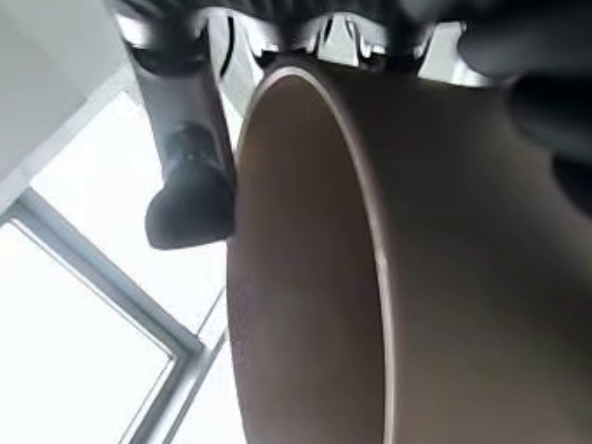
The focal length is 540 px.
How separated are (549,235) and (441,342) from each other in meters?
0.026

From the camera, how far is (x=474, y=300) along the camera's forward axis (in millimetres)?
74

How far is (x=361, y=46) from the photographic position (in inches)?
4.69

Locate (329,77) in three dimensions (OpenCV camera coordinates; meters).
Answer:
(0.006, -0.025, 0.097)

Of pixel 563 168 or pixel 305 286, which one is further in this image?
pixel 305 286

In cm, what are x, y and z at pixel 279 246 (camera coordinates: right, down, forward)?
(-0.5, 0.8, 17.0)

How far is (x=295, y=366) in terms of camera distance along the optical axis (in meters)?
0.173

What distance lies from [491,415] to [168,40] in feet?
0.283

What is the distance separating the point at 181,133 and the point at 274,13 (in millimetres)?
42

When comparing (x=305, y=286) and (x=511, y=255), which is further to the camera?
(x=305, y=286)

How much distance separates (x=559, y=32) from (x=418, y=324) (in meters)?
0.039

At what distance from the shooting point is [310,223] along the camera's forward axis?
0.167 metres

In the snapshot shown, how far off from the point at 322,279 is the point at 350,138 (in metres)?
0.093

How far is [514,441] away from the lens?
0.240 ft

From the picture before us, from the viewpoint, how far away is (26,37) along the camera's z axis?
1472 mm

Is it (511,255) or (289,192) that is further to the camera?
(289,192)

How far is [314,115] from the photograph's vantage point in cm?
13.7

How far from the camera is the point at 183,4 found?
9.5cm

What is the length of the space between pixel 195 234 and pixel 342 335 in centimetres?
6.5

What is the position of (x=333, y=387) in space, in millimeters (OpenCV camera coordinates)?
(11, 53, 168)

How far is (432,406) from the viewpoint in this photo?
7.1 cm
